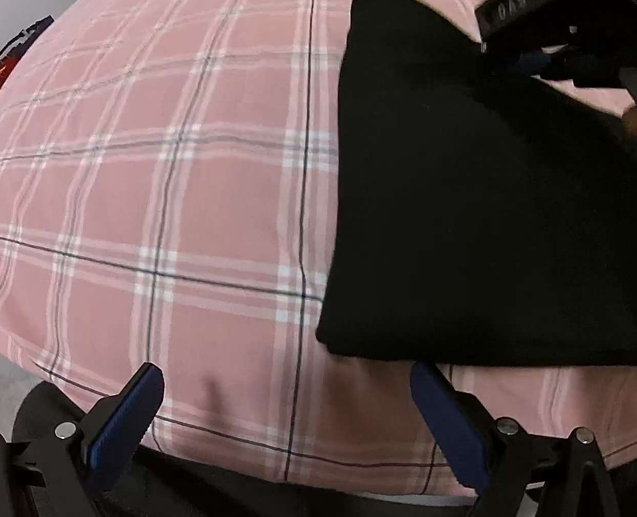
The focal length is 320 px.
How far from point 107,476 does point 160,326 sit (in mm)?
104

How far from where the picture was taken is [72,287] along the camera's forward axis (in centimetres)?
15.7

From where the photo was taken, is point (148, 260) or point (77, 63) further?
point (77, 63)

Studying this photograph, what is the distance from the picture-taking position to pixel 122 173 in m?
0.177

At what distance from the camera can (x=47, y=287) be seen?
158 millimetres

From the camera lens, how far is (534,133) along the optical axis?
0.529 feet

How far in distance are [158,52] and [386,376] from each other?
12.38 inches

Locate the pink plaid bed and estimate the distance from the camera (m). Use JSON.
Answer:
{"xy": [184, 169], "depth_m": 0.173}

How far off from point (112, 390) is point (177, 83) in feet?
0.730

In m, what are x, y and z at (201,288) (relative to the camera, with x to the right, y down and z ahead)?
(-0.060, 0.015, 0.154)

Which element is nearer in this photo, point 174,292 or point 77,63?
point 174,292

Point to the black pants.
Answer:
[491,206]

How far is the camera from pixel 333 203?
0.533ft

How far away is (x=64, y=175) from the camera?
7.18 inches

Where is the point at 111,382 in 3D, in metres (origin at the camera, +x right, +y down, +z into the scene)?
(-0.118, 0.072, 0.143)

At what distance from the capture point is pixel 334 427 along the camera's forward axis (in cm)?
13.8

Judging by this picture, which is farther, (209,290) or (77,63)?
(77,63)

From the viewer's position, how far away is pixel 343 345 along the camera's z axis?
0.482ft

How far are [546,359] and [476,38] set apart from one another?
26.4cm
